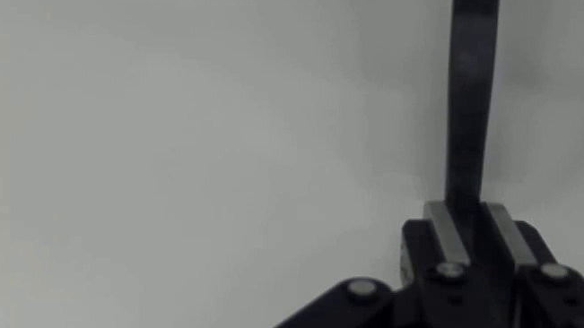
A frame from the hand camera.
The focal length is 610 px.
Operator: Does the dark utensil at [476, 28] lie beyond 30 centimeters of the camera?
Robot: No
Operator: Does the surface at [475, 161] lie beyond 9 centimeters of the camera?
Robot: Yes
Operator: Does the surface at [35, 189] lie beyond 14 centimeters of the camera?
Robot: Yes
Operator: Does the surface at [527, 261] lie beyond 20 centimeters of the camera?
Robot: No
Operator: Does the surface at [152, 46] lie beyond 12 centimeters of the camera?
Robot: Yes
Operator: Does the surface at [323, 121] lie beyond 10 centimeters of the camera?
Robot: Yes
